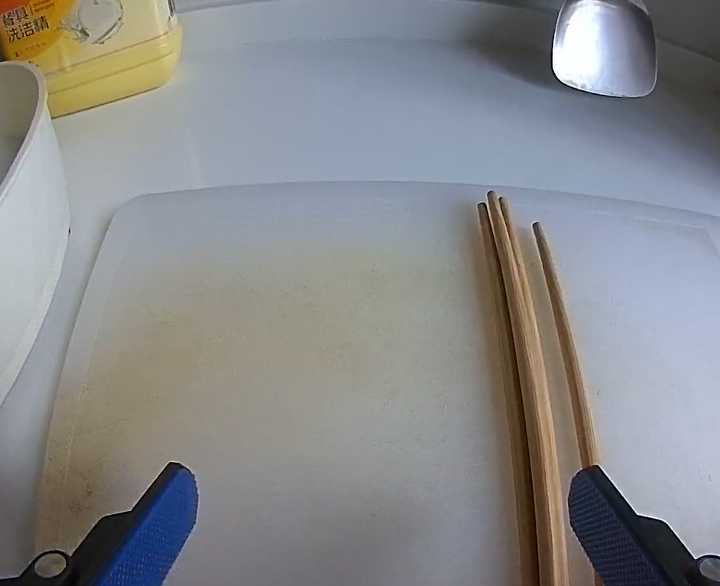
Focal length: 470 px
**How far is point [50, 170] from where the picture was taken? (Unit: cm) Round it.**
Roughly 18 centimetres from the viewpoint.

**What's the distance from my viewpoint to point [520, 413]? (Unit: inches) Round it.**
6 inches.

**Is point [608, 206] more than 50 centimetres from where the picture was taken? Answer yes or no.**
no

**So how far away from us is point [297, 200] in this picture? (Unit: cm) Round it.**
I'd estimate 22 centimetres.

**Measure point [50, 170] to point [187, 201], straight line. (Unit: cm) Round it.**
Somewhere around 7 centimetres.

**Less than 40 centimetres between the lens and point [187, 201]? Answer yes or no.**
yes

